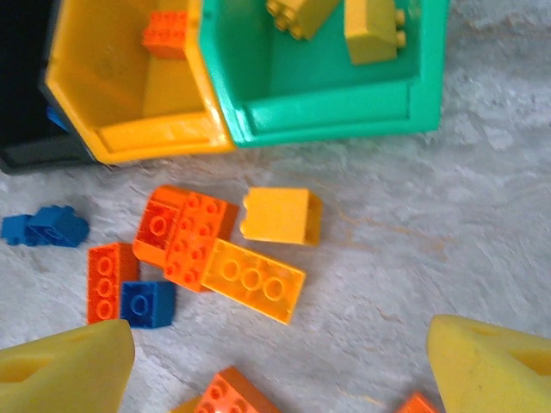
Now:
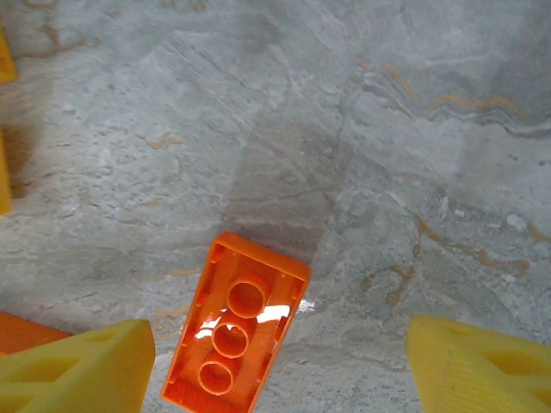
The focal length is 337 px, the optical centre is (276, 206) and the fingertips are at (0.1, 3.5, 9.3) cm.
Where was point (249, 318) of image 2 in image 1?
out of view
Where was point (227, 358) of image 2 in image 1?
out of view
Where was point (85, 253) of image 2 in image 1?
[310, 358]
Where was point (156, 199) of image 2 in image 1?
[372, 348]
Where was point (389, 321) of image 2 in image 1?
out of view
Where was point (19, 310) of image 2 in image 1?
[247, 372]
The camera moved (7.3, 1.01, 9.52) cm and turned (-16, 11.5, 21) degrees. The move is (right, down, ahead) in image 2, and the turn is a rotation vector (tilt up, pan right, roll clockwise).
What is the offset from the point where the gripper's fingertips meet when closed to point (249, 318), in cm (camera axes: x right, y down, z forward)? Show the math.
In image 1: out of view, so can't triangulate
Depth by eye ≈ 10.8 cm
Right of the camera = (x - centre x) * depth / focal length = (249 - 276) * 10.8 / 337 = -0.9 cm
Down from the camera = (y - centre y) * depth / focal length = (318 - 206) * 10.8 / 337 = 3.6 cm
Offset = (right, down, depth) - fingertips = (-0.9, 3.6, 10.8) - (0.1, 3.5, 9.3) = (-1.0, 0.1, 1.5) cm
Between the fingers? maybe
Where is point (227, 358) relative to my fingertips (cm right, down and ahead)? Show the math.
In image 1: out of view, so can't triangulate
Depth by eye ≈ 11.6 cm
Right of the camera = (x - centre x) * depth / focal length = (227 - 276) * 11.6 / 337 = -1.7 cm
Down from the camera = (y - centre y) * depth / focal length = (358 - 206) * 11.6 / 337 = 5.2 cm
Offset = (right, down, depth) - fingertips = (-1.7, 5.2, 11.6) - (0.1, 3.5, 9.3) = (-1.8, 1.7, 2.3) cm
Between the fingers? no
